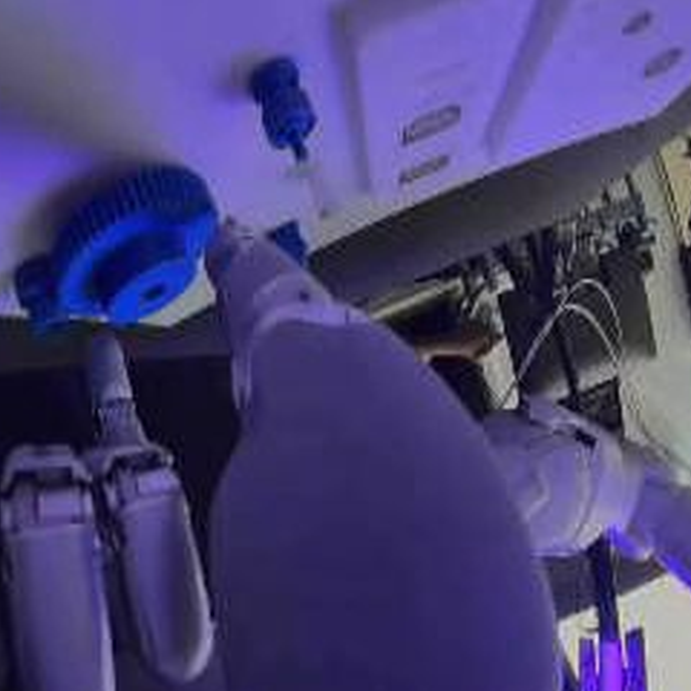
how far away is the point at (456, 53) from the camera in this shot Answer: 115 mm.
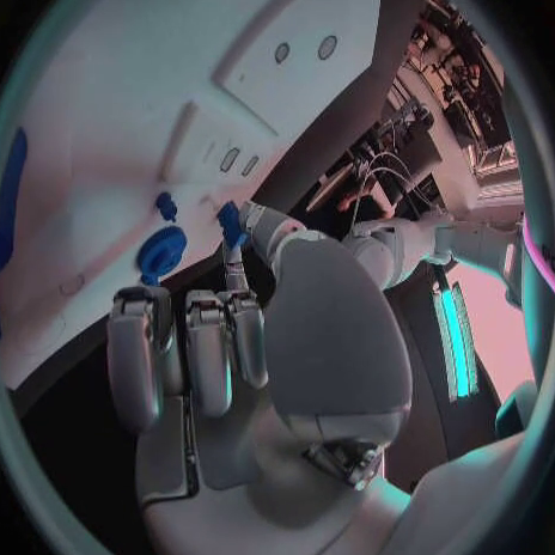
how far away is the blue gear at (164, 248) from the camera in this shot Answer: 143 mm.
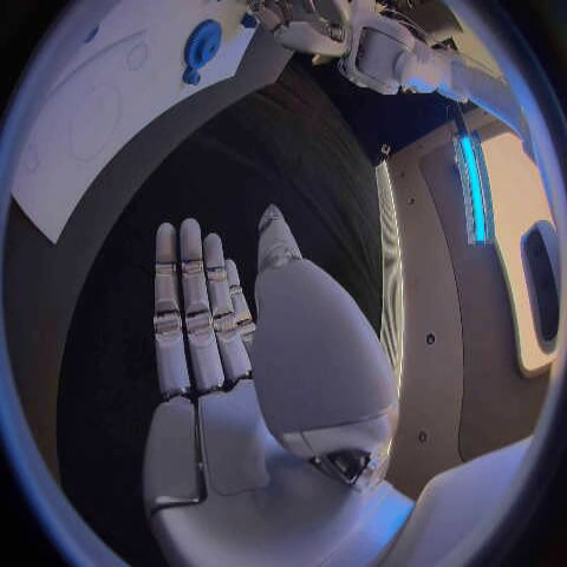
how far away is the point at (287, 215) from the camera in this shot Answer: 650 mm.
